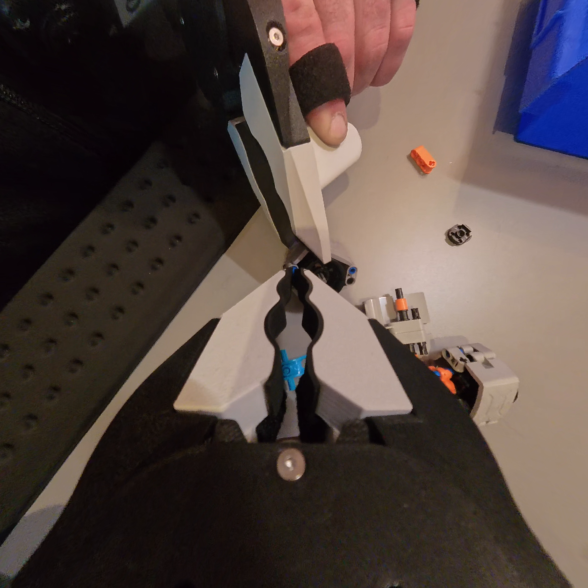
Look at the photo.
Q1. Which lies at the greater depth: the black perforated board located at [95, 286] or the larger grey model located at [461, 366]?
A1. The more distant is the black perforated board.

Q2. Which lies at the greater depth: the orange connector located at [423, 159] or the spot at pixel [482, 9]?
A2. The more distant is the spot at pixel [482, 9].

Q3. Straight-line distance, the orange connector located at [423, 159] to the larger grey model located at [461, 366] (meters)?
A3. approx 0.160 m

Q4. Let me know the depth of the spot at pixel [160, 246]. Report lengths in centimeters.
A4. I'd estimate 18.0 cm.

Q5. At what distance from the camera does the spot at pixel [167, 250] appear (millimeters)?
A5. Somewhere near 179 mm.

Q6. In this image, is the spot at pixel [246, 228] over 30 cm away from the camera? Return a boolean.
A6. False

